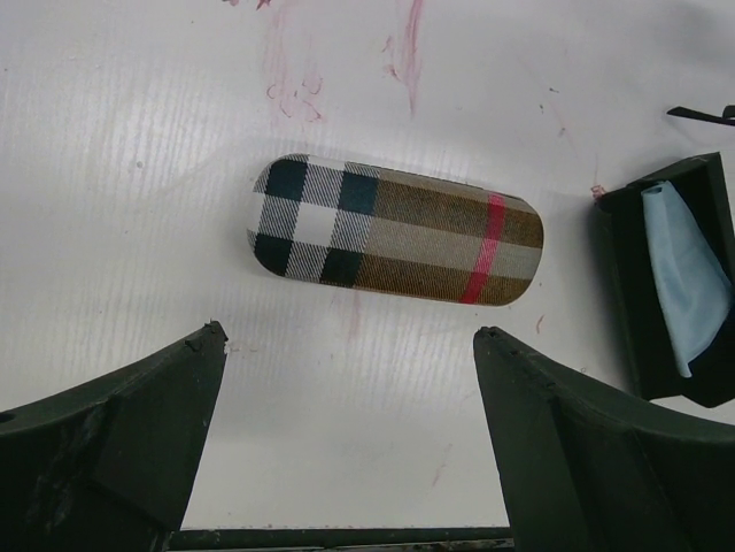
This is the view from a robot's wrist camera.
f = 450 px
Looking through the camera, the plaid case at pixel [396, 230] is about 22 centimetres away.
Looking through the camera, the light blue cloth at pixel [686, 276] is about 31 centimetres away.
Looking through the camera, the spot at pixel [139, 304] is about 22 centimetres away.
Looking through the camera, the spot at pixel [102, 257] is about 22 centimetres away.
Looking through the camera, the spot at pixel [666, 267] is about 30 centimetres away.
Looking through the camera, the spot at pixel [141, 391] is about 10 centimetres away.
